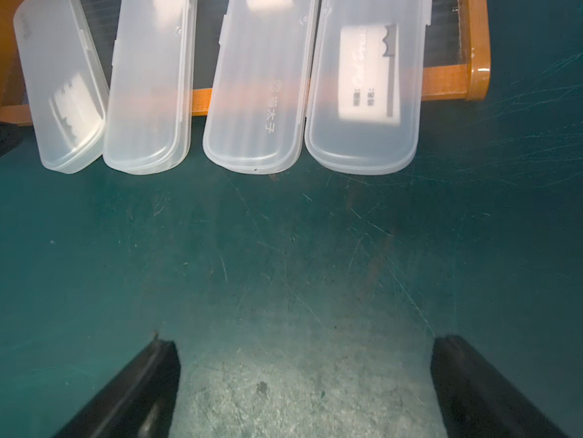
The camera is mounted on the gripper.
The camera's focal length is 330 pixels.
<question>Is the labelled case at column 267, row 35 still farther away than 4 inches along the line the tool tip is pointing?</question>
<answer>yes</answer>
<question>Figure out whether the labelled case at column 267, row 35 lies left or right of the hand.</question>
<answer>left</answer>
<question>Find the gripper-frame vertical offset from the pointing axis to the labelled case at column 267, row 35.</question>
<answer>2.7 inches up</answer>
